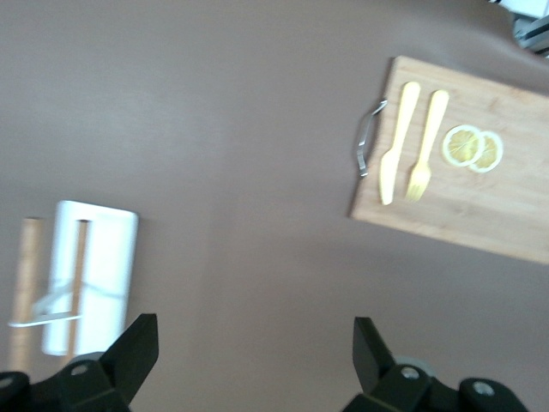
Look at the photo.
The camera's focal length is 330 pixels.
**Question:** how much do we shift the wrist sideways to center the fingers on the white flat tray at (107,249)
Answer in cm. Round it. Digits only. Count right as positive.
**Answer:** -24

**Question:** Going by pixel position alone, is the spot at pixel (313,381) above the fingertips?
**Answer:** no

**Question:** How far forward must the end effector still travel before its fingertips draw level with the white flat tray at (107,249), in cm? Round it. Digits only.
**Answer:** 32

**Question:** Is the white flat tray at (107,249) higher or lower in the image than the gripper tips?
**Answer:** higher

